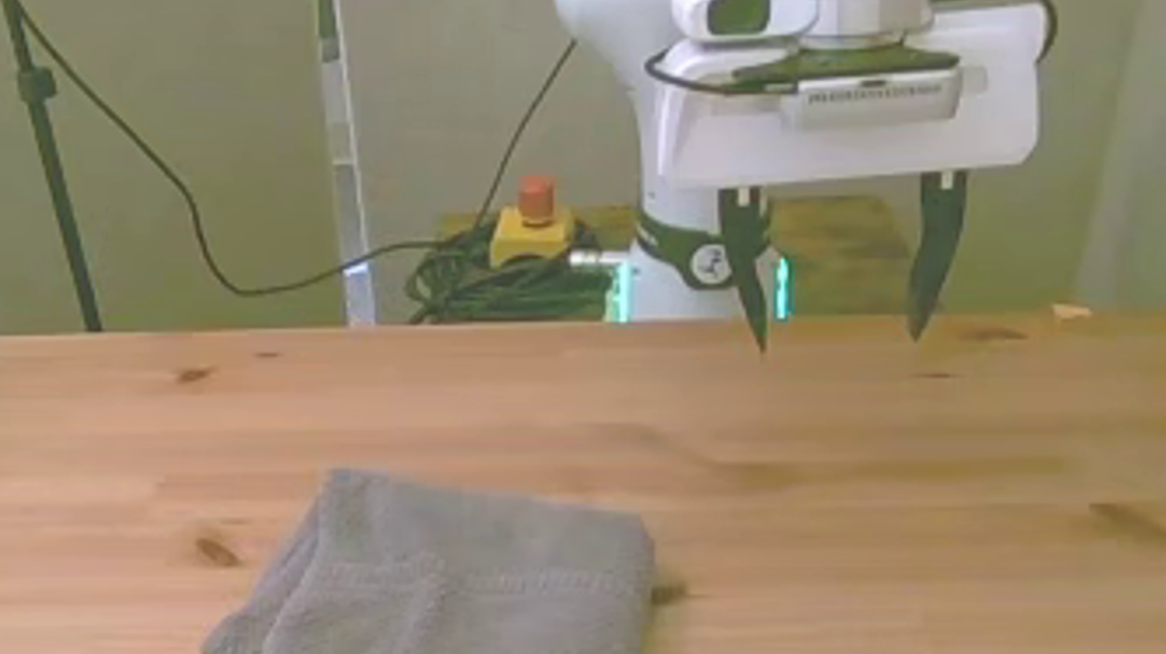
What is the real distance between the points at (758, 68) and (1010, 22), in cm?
12.8
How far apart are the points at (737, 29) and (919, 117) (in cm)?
11.0
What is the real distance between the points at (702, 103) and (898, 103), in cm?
10.0
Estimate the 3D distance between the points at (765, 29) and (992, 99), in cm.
12.8
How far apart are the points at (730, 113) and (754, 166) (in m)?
0.03
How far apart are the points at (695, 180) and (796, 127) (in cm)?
5.8
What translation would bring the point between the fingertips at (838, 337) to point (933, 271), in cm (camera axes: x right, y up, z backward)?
4.4, 3.4, 3.0
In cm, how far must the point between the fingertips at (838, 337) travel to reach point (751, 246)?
8.1
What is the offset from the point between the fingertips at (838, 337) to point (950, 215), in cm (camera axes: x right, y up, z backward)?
4.9, 6.3, 4.4
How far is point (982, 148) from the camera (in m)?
0.72
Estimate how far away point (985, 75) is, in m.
0.70
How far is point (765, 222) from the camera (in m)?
0.74
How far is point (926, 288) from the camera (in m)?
0.76
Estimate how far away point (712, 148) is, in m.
0.72
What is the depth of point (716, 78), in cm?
70.1
